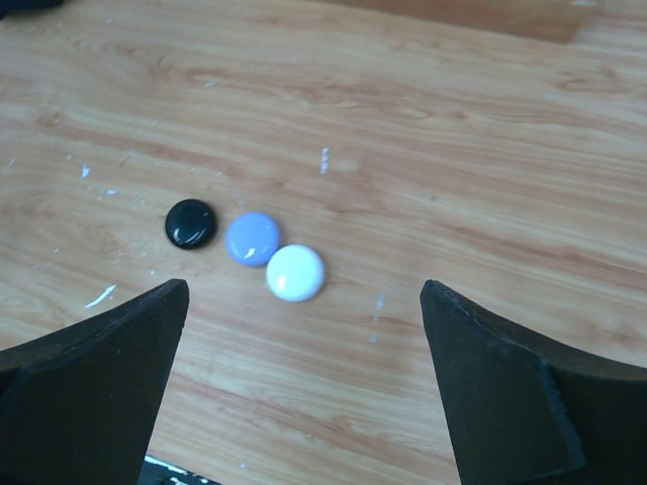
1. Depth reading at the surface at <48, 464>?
In camera coordinates, the surface at <48, 464> has a depth of 0.076m.
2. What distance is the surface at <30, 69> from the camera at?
The surface at <30, 69> has a depth from the camera of 0.454m.
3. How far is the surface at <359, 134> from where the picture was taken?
The camera's distance to the surface at <359, 134> comes out to 0.379m.
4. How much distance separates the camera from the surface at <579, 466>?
The surface at <579, 466> lies at roughly 0.065m from the camera.
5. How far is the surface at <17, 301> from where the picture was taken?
The camera's distance to the surface at <17, 301> comes out to 0.381m.
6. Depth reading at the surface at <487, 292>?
The surface at <487, 292> is at a depth of 0.327m.
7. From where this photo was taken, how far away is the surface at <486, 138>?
The camera's distance to the surface at <486, 138> comes out to 0.361m.
